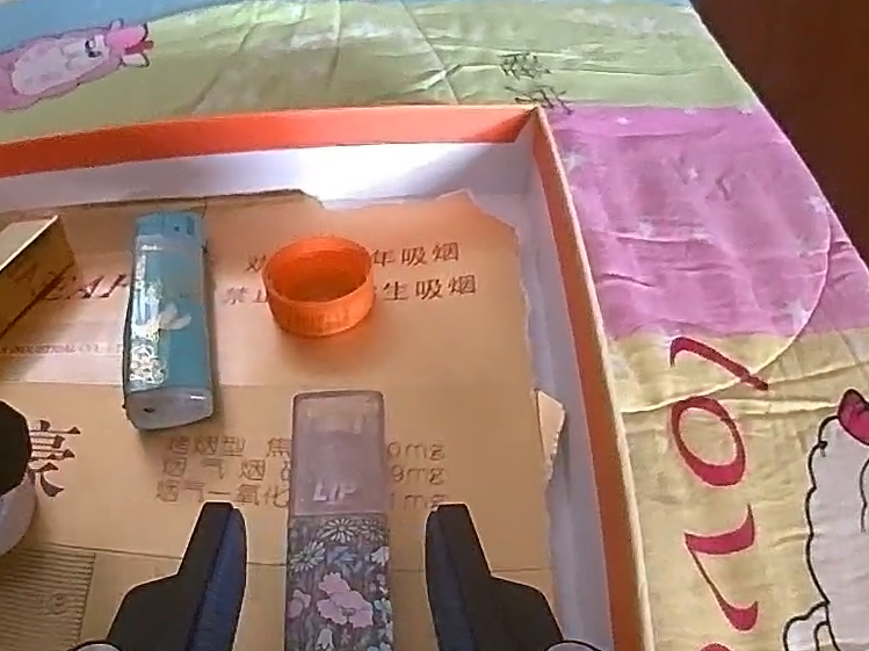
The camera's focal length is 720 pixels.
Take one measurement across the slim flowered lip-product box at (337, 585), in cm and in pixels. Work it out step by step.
Actual span ~ 1.9 cm
Edges: (287, 585), (389, 585)
Span in the image = 389 - 287 = 102 px
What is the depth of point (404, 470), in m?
0.161
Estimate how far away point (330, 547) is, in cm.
13.2
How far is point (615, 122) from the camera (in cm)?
26.4
